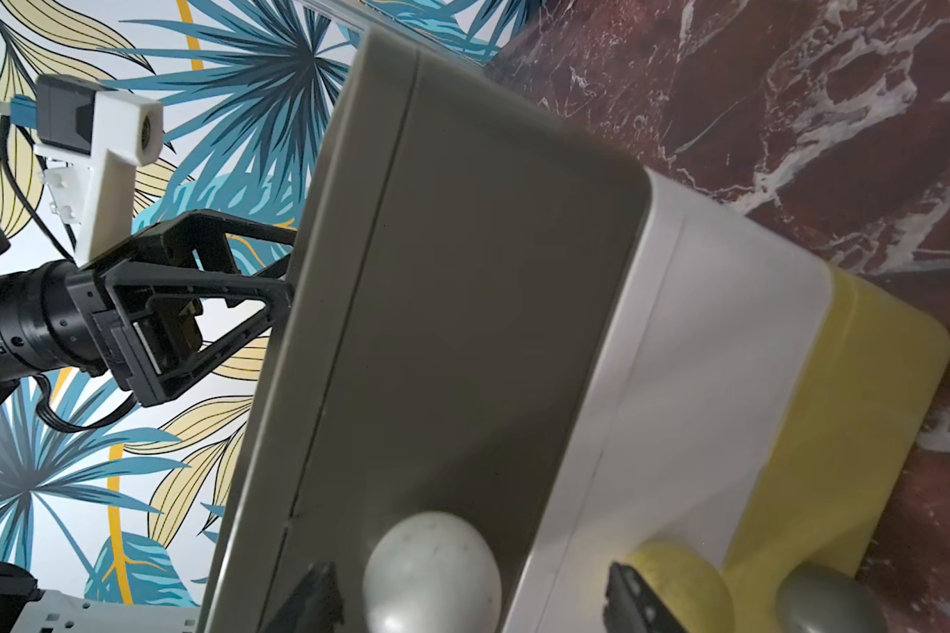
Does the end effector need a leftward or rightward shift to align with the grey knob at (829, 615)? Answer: right
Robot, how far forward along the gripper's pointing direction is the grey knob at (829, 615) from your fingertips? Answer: 0.030 m
